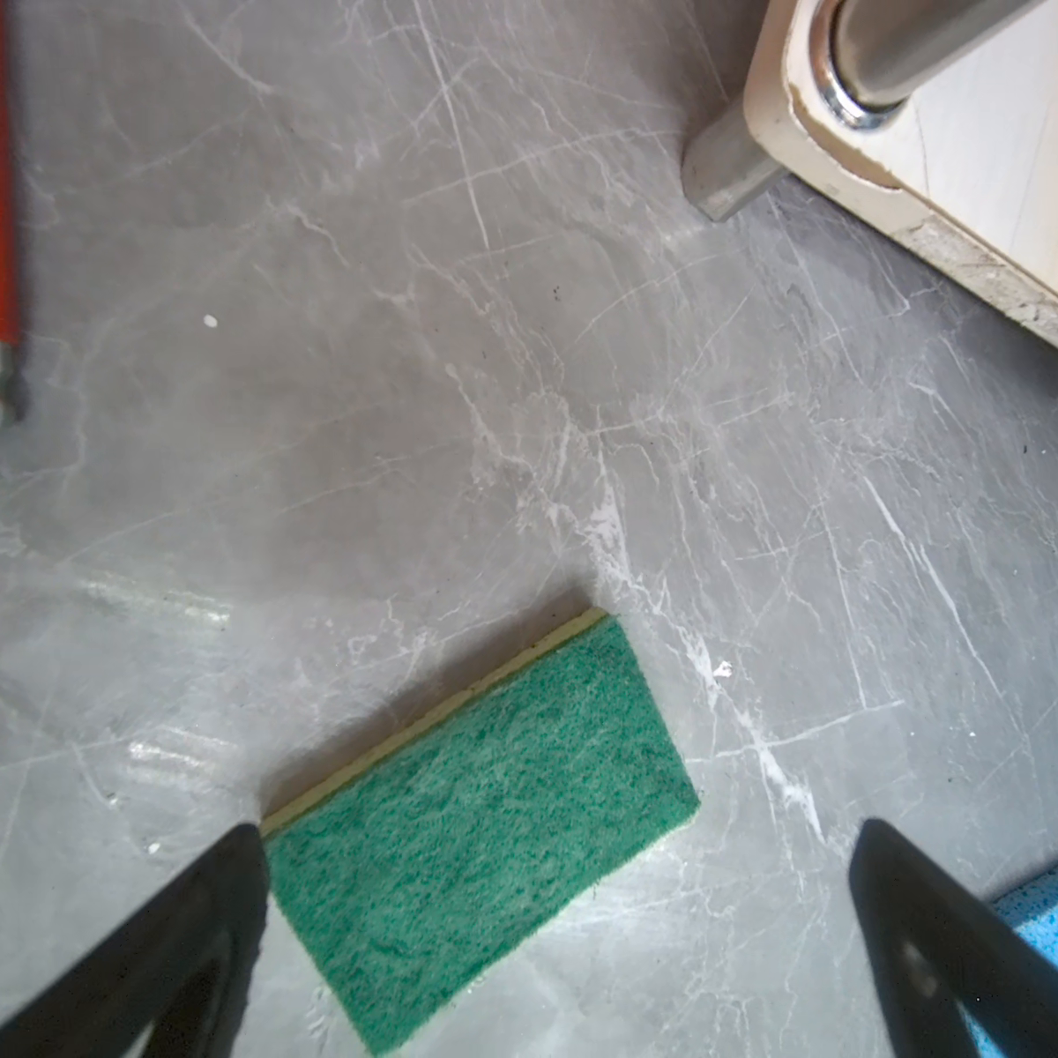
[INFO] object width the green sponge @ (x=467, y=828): 7.0 centimetres
